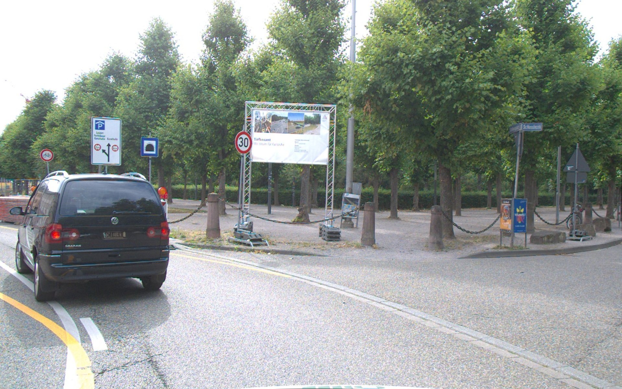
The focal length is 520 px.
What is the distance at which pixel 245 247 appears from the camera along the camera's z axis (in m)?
13.2

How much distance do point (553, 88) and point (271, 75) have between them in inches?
429

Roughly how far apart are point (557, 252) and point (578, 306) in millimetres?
7958

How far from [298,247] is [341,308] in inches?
264

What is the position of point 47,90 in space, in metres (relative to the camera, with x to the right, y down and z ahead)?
(-30.52, -10.87, 59.49)

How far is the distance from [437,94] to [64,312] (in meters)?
11.1

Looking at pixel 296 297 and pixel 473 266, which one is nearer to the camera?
pixel 296 297

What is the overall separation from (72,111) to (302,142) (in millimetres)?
31360

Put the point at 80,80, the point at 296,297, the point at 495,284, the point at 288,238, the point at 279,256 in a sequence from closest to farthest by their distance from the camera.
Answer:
the point at 296,297, the point at 495,284, the point at 279,256, the point at 288,238, the point at 80,80

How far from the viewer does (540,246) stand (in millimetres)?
14929

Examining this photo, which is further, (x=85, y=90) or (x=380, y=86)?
(x=85, y=90)

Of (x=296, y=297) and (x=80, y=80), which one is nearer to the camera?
(x=296, y=297)

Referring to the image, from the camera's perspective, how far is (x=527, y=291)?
817 cm

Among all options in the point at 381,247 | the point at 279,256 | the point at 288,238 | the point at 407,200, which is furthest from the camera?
the point at 407,200

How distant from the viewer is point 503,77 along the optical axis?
579 inches

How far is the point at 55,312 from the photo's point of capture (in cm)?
666

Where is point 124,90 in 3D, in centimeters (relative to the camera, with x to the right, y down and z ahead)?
(-1171, -586, 3200)

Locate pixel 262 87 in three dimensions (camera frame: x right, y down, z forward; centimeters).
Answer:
(-220, -405, 2129)

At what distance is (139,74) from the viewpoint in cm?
3151

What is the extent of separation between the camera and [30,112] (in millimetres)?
58136

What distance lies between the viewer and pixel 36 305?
23.2ft

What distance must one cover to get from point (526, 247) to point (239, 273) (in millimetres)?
8405

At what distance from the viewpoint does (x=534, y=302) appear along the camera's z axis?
738 cm
